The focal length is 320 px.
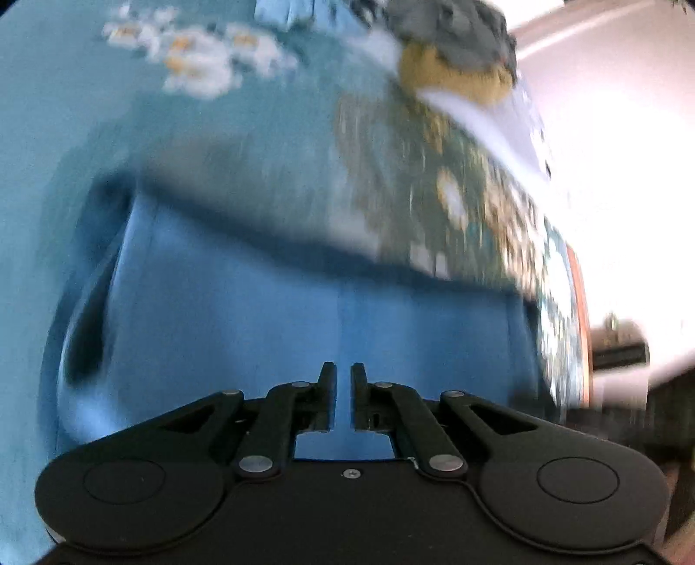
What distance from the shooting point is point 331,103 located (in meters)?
0.33

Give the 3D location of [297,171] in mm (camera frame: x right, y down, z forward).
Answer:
(-50, -109, 277)

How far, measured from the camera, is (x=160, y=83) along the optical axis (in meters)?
0.20

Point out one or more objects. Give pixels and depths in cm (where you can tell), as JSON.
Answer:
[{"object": "fleece", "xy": [304, 313]}, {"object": "mustard knit", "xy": [452, 83], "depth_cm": 39.5}]

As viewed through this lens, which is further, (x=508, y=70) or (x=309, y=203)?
(x=508, y=70)

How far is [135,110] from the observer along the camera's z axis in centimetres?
18.7

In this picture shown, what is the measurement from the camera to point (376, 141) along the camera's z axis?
0.36m

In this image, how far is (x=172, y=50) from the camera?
8.36 inches

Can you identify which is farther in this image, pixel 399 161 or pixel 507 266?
pixel 507 266

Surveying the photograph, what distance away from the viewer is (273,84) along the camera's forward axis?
0.921 feet

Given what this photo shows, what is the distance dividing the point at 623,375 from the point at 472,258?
5.702 feet

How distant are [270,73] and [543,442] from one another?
37.0 centimetres

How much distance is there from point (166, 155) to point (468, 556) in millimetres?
272

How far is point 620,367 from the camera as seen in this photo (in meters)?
1.32

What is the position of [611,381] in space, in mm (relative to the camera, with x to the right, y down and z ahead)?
(1489, 517, 1381)

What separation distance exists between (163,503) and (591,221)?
2.14 metres

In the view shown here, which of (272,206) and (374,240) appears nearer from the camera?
(272,206)

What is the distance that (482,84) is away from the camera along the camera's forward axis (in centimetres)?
43.8
